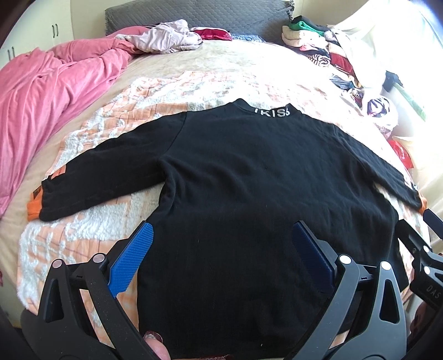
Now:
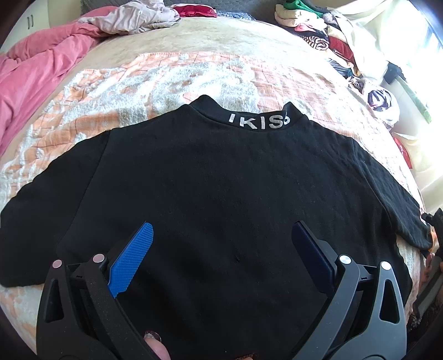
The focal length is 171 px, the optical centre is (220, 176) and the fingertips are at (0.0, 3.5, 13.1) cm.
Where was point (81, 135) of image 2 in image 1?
[158, 114]
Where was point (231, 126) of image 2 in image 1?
[256, 114]
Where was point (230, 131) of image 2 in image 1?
[256, 116]
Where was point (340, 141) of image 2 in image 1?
[324, 125]
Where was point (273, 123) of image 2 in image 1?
[279, 114]
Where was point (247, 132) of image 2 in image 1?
[265, 117]
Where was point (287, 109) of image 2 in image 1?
[287, 106]
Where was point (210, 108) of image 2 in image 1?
[244, 105]
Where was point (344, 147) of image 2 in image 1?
[326, 128]
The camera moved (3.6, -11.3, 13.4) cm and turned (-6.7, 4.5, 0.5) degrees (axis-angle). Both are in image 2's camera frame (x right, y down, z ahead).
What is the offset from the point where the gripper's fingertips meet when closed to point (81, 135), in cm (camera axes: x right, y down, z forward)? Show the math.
Match in image 1: (158, 114)
Lens distortion: too large to triangulate
Depth ≈ 17.5 cm
Right of the camera ≈ -19.5 cm
Down from the camera ≈ -5.8 cm
Offset = (right, down, depth) - fingertips = (-19.5, -5.8, 17.5) - (0.0, 3.5, 13.1) = (-19.5, -9.3, 4.4) cm
Between the fingers? no
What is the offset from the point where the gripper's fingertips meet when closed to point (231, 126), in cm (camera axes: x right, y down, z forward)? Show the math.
Match in image 1: (256, 114)
Lens distortion: too large to triangulate
Depth ≈ 19.5 cm
Right of the camera = (x - centre x) * depth / focal length = (231 - 220) * 19.5 / 171 = 1.3 cm
Down from the camera = (y - centre y) * depth / focal length = (126 - 176) * 19.5 / 171 = -5.7 cm
Offset = (right, down, depth) - fingertips = (1.3, -5.7, 19.5) - (0.0, 3.5, 13.1) = (1.3, -9.2, 6.4) cm
Between the fingers? no
